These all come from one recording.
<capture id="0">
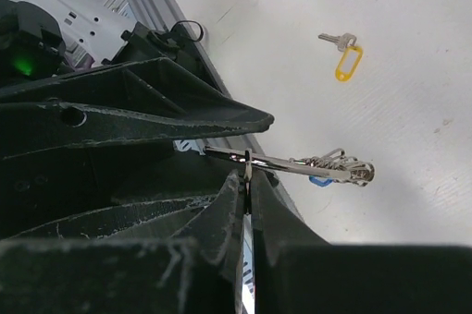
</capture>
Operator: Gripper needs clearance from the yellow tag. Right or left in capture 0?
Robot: left
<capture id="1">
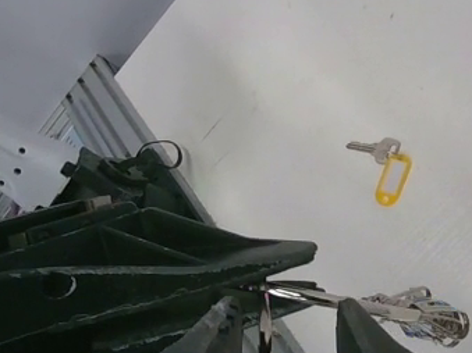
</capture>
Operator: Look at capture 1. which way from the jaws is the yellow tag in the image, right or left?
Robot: right
